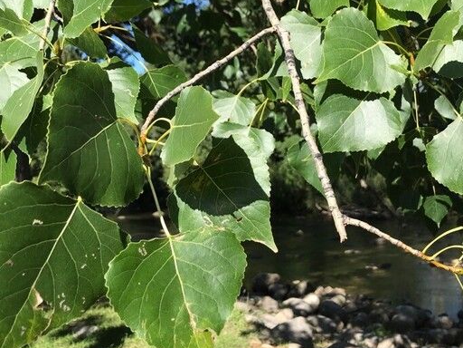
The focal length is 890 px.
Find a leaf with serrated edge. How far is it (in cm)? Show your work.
Position in the image: (90, 141)
Endpoints: (70, 69), (108, 205)
Size in the image = sqrt((108 - 70)**2 + (205 - 69)**2) = 141 px
Real size ~ 8.3 cm
Depth = focal length * real size / size in the image = 890 * 8.3 / 141 = 52.4 cm
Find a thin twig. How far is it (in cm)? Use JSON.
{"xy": [273, 23], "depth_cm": 57.3}
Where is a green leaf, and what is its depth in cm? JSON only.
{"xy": [178, 292], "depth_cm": 52.0}
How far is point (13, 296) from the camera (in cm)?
51.6
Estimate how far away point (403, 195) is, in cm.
70.3
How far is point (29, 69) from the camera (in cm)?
59.0
